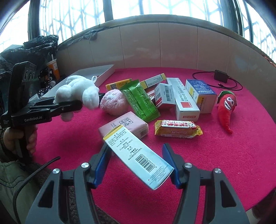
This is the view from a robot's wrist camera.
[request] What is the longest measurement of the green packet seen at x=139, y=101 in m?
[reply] 0.096
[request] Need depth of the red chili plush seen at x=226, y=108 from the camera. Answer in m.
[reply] 0.168
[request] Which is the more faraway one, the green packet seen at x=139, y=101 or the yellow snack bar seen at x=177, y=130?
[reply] green packet
